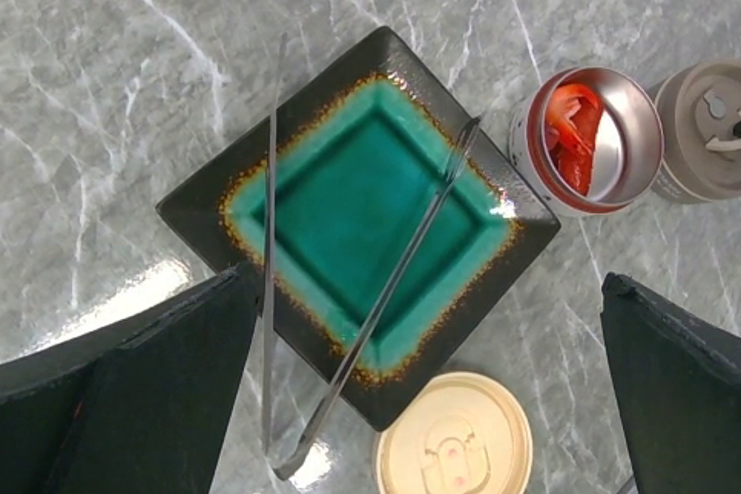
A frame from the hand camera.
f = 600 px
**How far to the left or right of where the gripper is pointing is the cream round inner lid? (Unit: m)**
0.007 m to the right.

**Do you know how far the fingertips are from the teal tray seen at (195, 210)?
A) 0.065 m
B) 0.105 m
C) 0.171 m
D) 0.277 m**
D

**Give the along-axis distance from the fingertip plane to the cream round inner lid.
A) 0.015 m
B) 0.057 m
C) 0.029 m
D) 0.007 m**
B

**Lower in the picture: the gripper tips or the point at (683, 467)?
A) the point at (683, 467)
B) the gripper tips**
A

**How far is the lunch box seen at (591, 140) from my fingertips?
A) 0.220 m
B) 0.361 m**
B

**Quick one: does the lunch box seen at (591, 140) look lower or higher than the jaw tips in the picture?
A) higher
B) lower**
A

